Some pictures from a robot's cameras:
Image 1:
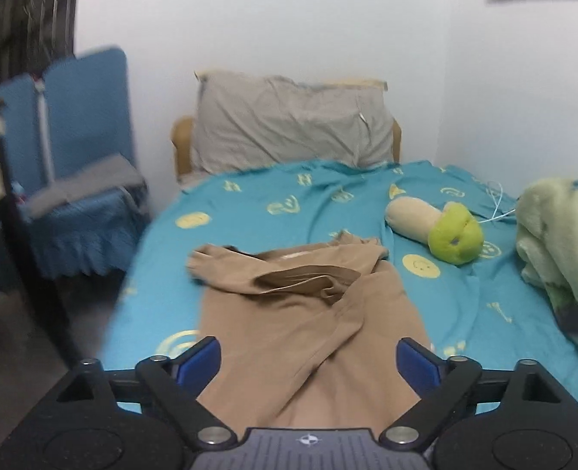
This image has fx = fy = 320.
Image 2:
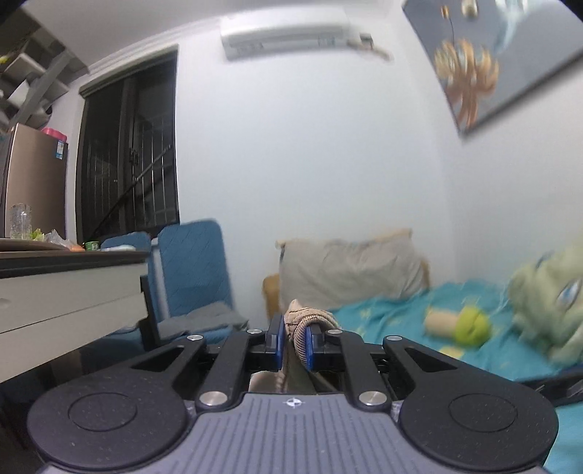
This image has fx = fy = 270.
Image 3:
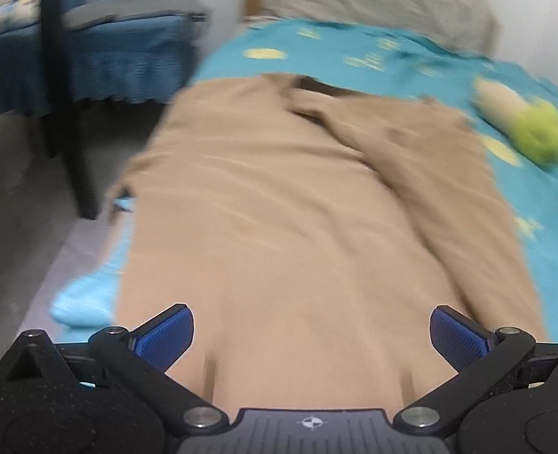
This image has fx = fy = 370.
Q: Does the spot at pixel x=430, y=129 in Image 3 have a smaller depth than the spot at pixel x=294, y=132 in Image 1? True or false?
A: True.
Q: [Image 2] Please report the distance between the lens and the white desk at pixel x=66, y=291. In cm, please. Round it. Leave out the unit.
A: 41
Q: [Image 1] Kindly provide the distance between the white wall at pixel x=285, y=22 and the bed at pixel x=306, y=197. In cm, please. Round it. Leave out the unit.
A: 83
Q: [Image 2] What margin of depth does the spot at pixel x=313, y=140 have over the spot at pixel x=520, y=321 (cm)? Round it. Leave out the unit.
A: 98
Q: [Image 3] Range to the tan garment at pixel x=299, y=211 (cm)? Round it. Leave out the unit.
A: 31
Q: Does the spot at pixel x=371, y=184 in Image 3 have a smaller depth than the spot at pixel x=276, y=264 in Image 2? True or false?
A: True.
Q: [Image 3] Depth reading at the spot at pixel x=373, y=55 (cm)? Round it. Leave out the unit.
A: 73
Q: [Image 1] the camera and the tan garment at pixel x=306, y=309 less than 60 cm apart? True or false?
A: True.
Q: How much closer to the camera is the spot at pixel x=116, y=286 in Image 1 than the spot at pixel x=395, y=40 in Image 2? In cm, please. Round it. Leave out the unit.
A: 31
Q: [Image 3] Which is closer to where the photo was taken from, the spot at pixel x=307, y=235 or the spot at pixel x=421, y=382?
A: spot at pixel x=421, y=382
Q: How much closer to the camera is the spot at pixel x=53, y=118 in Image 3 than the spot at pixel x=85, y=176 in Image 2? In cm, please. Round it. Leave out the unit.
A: 96
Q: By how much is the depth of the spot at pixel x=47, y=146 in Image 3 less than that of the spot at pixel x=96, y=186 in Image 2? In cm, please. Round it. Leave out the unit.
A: 57
